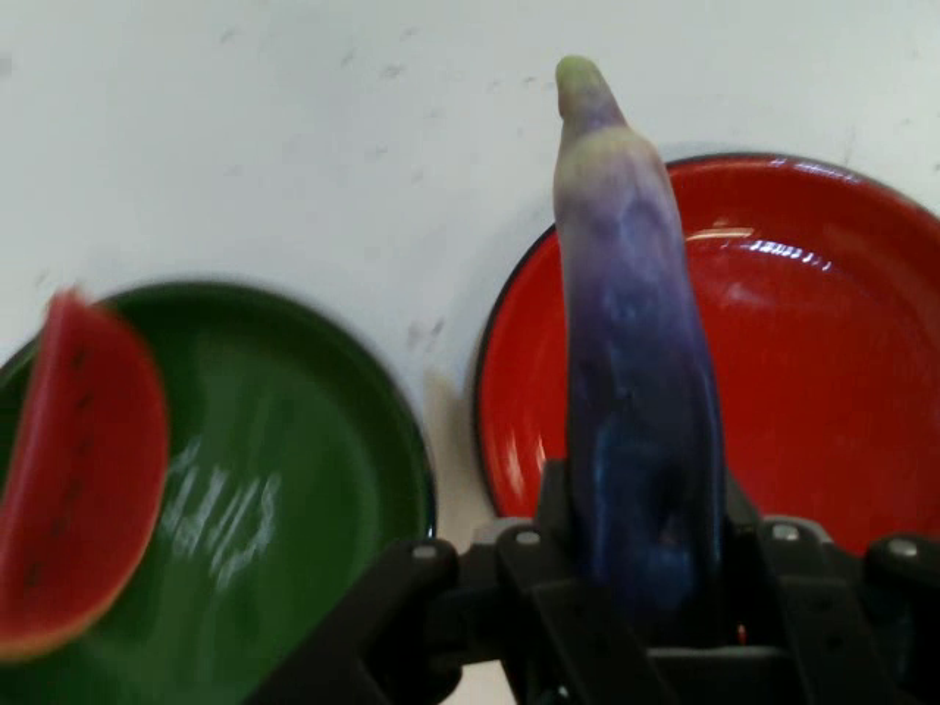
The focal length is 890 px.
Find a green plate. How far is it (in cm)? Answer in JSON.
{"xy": [294, 485], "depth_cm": 40.6}
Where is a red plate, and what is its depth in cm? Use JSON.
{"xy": [839, 367], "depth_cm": 41.2}
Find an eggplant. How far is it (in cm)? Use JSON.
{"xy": [636, 367], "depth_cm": 14.8}
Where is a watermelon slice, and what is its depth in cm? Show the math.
Position in the image: (74, 485)
Endpoints: (49, 650), (119, 317)
Span in pixels = √((119 − 49)² + (650 − 317)²) = 340 px
Physical span ≈ 13.9 cm
Depth = focal length × physical span ÷ span in pixels = 890 × 13.9 ÷ 340 = 36.4 cm
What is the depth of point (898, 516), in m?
0.392
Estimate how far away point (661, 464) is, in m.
0.146
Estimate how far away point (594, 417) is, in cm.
15.0
